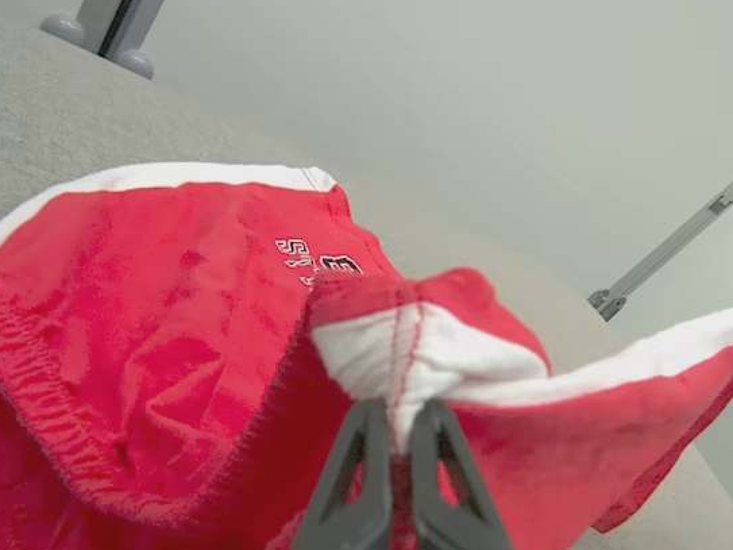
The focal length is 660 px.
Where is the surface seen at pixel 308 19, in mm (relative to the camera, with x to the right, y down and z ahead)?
(-61, -279, 781)

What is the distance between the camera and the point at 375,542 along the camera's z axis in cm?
7.5

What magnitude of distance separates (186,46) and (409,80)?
0.872 ft

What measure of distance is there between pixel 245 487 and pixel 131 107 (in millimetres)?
298

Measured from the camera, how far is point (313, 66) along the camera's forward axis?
2.691 ft

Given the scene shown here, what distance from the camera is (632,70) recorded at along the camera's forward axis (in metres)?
0.948

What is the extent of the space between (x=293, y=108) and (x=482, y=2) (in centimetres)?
25.7

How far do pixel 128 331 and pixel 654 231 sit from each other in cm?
117.0

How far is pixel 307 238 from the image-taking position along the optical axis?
14.32 inches

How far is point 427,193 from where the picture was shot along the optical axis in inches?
39.35

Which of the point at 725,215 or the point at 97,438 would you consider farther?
the point at 725,215

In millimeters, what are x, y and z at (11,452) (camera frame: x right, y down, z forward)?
(-97, 48, 182)

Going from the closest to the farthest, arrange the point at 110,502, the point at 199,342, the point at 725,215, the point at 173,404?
the point at 110,502
the point at 173,404
the point at 199,342
the point at 725,215

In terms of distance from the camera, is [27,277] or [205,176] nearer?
[27,277]

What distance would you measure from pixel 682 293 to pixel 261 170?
124.4cm

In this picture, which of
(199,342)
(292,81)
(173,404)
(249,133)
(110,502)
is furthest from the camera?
(292,81)

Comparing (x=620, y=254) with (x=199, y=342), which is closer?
(x=199, y=342)

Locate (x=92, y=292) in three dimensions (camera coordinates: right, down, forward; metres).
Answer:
(-0.089, 0.006, 0.225)

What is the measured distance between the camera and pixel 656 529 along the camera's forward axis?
41.2cm

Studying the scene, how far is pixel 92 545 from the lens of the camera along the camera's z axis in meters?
0.170

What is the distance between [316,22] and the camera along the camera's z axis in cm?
78.5

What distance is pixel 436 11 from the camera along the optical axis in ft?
2.661

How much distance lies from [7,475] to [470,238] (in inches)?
18.46
